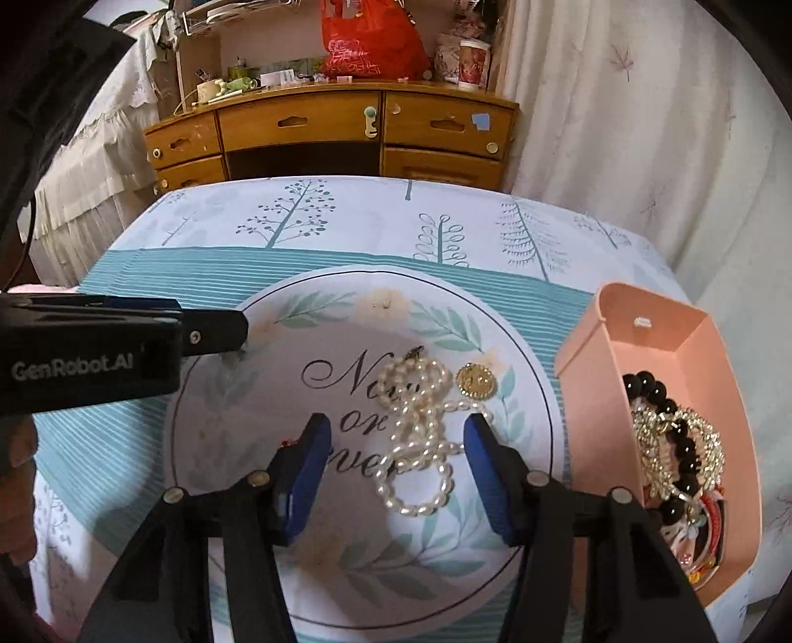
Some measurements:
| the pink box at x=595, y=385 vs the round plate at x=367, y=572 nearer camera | round plate |
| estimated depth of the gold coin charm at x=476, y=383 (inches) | 5.6 |
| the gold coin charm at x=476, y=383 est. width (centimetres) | 2.0 |
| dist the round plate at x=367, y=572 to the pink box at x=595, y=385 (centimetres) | 12.3 |
